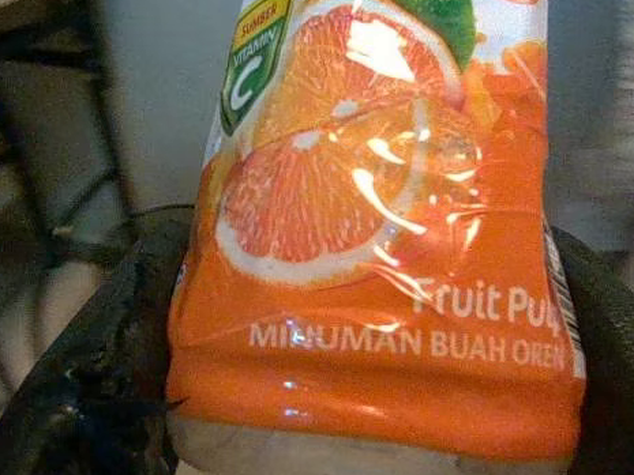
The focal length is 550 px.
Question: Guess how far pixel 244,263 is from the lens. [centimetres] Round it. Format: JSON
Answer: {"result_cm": 7}

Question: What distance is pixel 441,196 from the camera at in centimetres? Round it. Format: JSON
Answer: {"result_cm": 6}

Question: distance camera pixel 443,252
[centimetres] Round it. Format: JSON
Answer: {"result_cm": 6}

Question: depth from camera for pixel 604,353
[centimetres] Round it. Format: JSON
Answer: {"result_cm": 7}

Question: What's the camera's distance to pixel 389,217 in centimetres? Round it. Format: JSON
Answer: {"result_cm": 6}

